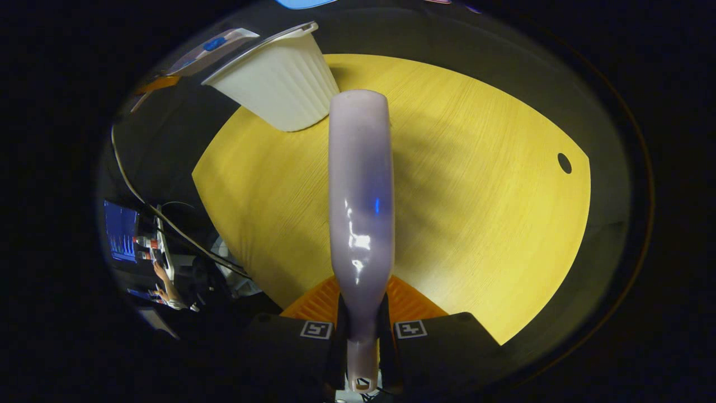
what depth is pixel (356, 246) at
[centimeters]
9.5 centimeters
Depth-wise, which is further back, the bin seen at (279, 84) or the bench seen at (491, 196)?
The bench
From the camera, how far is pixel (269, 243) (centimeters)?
30.9 centimeters
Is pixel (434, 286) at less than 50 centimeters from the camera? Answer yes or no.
Yes
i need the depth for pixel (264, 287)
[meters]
0.301 meters
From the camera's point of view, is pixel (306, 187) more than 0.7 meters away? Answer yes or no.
No
